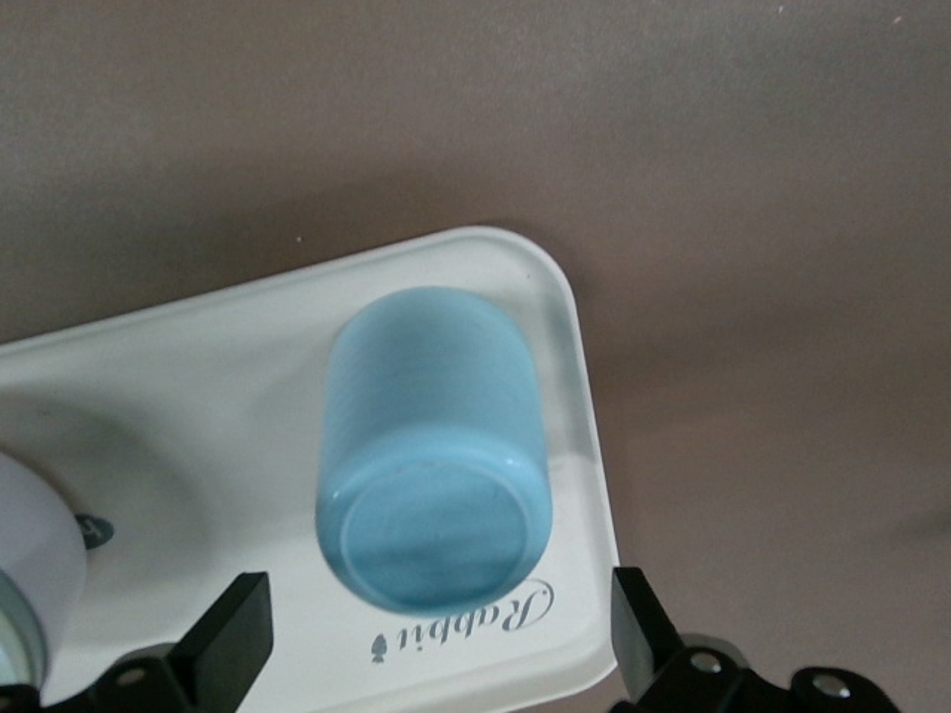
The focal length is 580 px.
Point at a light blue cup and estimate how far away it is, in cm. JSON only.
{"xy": [434, 501], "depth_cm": 13.0}
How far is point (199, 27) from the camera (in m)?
0.162
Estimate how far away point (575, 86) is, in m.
0.179
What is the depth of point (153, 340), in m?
0.194
